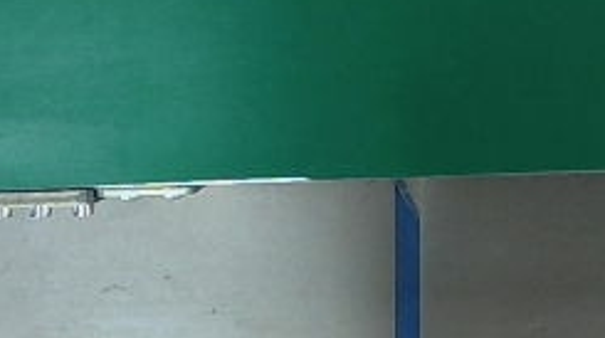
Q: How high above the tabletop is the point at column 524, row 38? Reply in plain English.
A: It's 6.7 cm up.
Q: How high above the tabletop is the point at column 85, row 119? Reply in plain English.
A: It's 6.8 cm up.
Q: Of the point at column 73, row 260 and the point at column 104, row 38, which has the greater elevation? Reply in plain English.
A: The point at column 104, row 38 is higher.
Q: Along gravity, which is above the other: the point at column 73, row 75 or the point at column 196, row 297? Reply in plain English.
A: The point at column 73, row 75 is higher.
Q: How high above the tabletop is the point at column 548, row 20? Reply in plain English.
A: It's 6.6 cm up.
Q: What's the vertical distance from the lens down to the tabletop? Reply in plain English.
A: The camera is at 44.9 cm.
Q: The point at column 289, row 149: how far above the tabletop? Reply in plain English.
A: It's 6.8 cm up.
